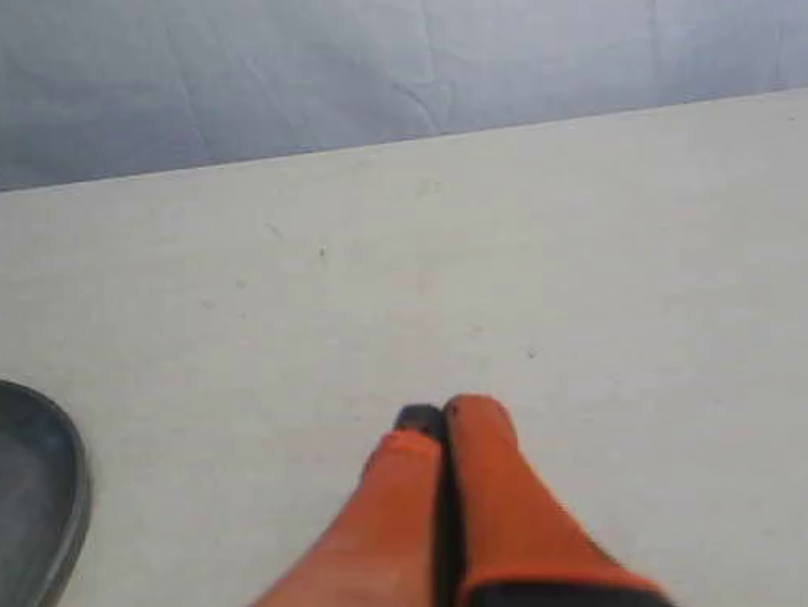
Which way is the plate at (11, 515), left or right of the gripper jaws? Left.
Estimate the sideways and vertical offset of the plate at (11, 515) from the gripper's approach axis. Left: 186 millimeters, then down: 155 millimeters.
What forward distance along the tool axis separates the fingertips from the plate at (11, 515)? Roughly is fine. ~187 millimeters.
